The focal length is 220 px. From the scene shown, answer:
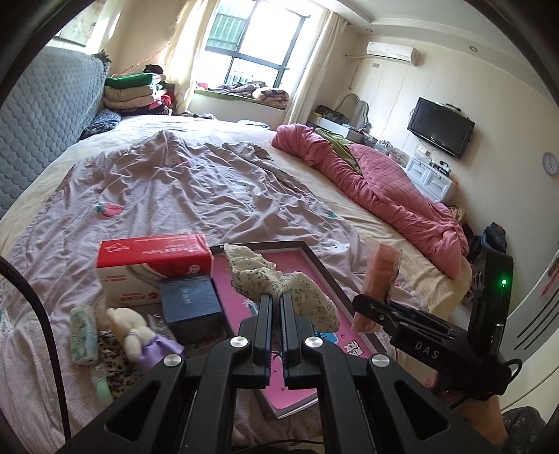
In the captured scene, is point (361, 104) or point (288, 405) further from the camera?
point (361, 104)

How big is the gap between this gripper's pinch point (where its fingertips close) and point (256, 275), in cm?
2.0

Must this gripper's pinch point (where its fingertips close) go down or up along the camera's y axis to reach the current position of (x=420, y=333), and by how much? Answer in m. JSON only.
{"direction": "down", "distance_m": 0.030}

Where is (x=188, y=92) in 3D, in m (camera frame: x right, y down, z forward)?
(-1.032, -1.768, 1.879)

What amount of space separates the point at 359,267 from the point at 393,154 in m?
2.419

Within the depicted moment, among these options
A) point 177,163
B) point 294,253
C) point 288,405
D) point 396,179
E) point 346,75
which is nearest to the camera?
point 288,405

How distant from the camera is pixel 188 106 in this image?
6.647 ft

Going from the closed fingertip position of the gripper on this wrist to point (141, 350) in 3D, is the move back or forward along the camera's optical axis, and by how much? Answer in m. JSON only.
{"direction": "forward", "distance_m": 0.030}

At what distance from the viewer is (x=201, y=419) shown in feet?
0.130

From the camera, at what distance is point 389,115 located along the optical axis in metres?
2.216

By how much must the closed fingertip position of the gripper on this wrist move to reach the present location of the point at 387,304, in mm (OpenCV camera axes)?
(116, 28, 66)

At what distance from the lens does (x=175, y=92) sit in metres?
1.825

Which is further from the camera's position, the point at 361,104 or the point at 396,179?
the point at 361,104

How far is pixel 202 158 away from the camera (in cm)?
77.3

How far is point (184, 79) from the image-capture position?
1753 mm

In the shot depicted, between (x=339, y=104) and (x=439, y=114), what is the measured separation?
71.15 inches

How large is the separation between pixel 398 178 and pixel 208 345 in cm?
115.4

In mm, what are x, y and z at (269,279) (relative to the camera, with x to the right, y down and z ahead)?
(-5, 22, 131)

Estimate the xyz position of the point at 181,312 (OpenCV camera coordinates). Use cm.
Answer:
(-12.0, 8.5, 24.0)

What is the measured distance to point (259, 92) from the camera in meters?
2.506

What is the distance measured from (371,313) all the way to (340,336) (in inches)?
7.61

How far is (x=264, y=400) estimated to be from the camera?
21.1 centimetres

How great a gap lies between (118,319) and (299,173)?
0.950 metres

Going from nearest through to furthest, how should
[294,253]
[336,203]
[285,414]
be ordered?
[285,414] → [294,253] → [336,203]

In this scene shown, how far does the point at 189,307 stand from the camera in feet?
0.818

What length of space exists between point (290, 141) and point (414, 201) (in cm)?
76.2

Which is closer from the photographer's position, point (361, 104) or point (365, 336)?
point (365, 336)
